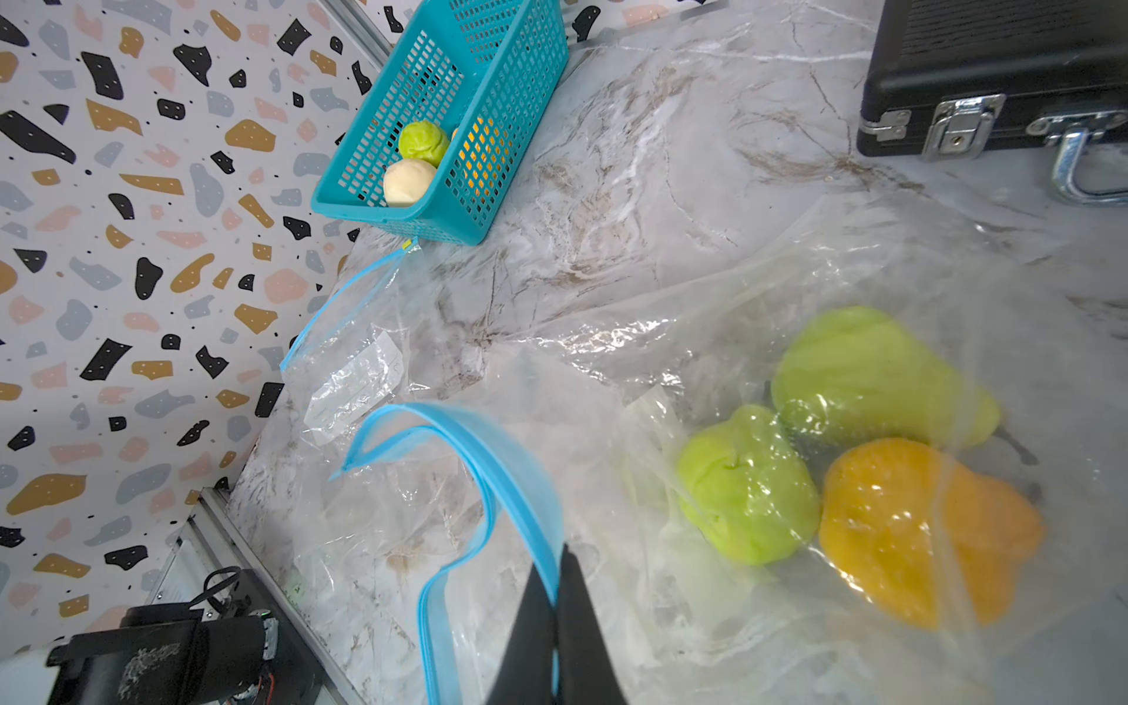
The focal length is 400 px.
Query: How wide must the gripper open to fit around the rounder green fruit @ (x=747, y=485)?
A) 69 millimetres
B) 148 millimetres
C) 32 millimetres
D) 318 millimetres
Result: A
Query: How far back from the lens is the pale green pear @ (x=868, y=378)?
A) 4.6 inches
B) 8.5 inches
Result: B
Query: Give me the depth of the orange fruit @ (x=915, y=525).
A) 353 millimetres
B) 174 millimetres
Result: B
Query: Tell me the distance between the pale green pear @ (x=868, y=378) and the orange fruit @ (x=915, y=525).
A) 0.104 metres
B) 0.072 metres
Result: B
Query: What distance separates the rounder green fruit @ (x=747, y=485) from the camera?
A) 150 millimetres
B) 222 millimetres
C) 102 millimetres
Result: B
